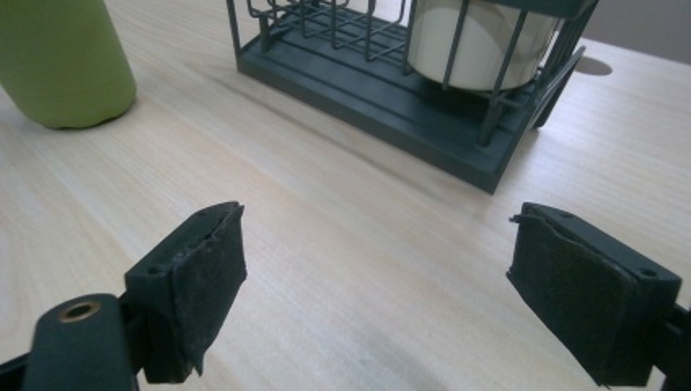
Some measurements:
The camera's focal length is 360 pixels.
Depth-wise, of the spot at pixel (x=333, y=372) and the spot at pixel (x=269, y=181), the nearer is the spot at pixel (x=333, y=372).
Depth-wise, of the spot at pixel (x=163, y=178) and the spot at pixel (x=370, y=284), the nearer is the spot at pixel (x=370, y=284).
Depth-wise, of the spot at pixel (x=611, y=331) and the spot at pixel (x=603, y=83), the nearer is the spot at pixel (x=611, y=331).
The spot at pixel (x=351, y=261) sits 6.6 in from the camera.
